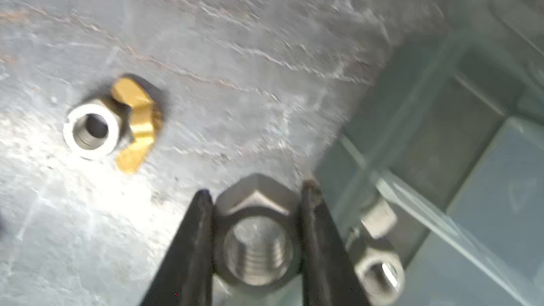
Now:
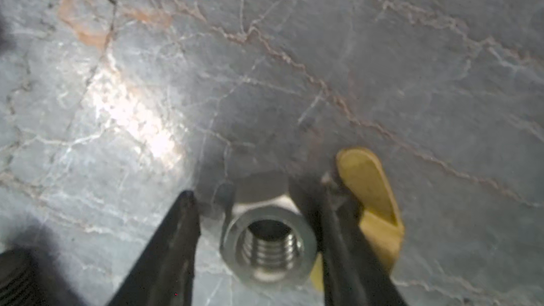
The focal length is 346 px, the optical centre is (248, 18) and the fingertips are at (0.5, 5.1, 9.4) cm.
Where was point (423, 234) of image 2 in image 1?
[189, 118]
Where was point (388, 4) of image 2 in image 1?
out of view
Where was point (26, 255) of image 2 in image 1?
out of view
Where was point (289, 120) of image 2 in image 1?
[101, 63]
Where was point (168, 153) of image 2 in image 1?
[31, 95]
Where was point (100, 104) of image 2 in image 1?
out of view
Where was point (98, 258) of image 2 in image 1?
out of view
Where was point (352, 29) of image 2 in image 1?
[128, 7]
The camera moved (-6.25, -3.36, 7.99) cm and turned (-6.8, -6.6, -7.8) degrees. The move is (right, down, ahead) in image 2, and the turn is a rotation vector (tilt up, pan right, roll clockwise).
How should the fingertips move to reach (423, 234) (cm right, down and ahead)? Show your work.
Match in image 1: (189, 118)
Lens distortion: small
Without the rotation = (189, 118) rotated by (6.8, 6.6, 7.8) degrees = (221, 68)
Disparity in x = 221 − 423 = -202 px
Pixels from centre = 221 − 248 = -27 px
Depth = (focal length × move right − pixels from centre × move ahead) ÷ disparity = (346 × (-6.25) − (-27) × 7.99) ÷ (-202) = (-2162.5 − (-215.73)) ÷ (-202) = -1946.77 ÷ (-202) = 9.6 cm
Right of the camera ≈ 4.8 cm
Down from the camera ≈ 5.6 cm
Offset = (right, down, depth) − fingertips = (4.8, 5.6, 9.6) − (0.5, 5.1, 9.4) = (4.3, 0.5, 0.2) cm
Between the fingers? maybe
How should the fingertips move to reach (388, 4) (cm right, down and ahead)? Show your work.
Match in image 1: out of view, so can't triangulate
Depth by eye ≈ 8.7 cm
Right of the camera = (x − centre x) × depth ÷ focal length = (388 − 248) × 8.7 ÷ 346 = 3.5 cm
Down from the camera = (y − centre y) × depth ÷ focal length = (4 − 18) × 8.7 ÷ 346 = -0.4 cm
Offset = (right, down, depth) − fingertips = (3.5, -0.4, 8.7) − (0.5, 5.1, 9.4) = (3.0, -5.5, -0.7) cm
Between the fingers? no
